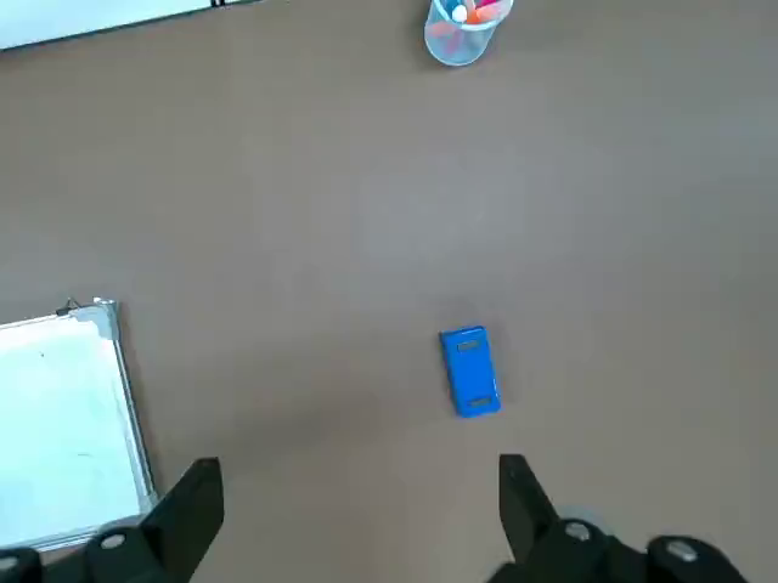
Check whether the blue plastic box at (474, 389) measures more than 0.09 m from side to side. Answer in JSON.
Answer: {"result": false}
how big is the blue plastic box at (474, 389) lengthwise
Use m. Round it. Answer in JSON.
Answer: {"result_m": 0.11}
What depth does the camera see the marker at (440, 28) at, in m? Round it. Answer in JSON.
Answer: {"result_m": 0.53}
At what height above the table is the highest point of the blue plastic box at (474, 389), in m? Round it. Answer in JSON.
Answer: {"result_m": 0.03}
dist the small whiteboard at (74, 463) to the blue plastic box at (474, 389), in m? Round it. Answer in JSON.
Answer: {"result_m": 0.52}
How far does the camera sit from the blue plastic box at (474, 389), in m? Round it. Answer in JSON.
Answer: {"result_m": 0.58}
